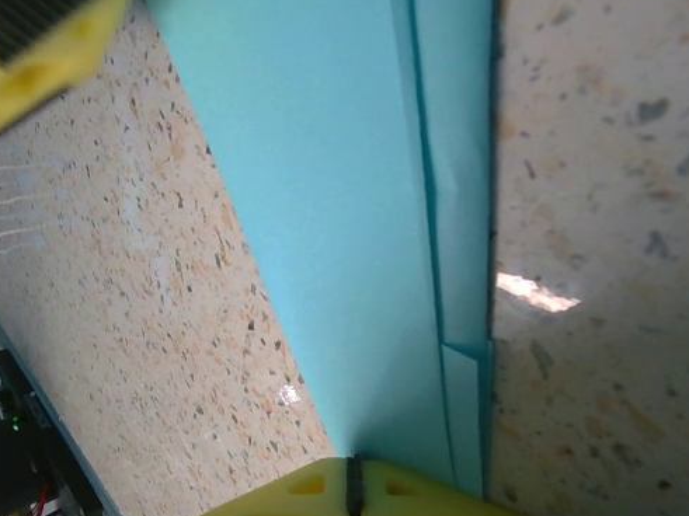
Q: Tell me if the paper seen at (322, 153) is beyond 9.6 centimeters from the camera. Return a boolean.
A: false
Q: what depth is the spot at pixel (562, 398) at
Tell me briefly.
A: In this image, the depth of the spot at pixel (562, 398) is roughly 0.060 meters.
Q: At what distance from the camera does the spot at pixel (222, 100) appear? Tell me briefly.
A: Looking through the camera, the spot at pixel (222, 100) is about 0.093 meters away.
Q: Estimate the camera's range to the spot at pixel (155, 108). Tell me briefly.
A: The estimated depth of the spot at pixel (155, 108) from the camera is 0.118 meters.
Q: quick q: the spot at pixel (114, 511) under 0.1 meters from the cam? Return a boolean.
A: false
